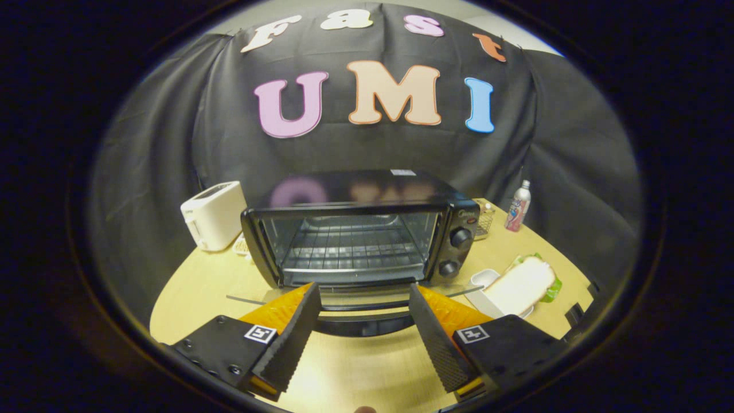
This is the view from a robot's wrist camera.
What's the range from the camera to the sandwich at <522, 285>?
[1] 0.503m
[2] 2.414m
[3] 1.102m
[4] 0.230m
[4]
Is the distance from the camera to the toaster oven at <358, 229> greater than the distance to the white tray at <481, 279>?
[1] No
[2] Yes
[2]
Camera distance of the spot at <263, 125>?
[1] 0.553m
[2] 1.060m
[1]
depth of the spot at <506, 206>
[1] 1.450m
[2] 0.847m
[2]
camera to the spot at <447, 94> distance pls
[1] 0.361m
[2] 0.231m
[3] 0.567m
[3]
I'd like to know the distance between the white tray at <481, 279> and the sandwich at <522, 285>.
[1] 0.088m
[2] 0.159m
[1]
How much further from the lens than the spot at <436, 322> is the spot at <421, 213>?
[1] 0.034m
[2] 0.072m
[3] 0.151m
[3]
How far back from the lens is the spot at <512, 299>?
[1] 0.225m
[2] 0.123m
[1]
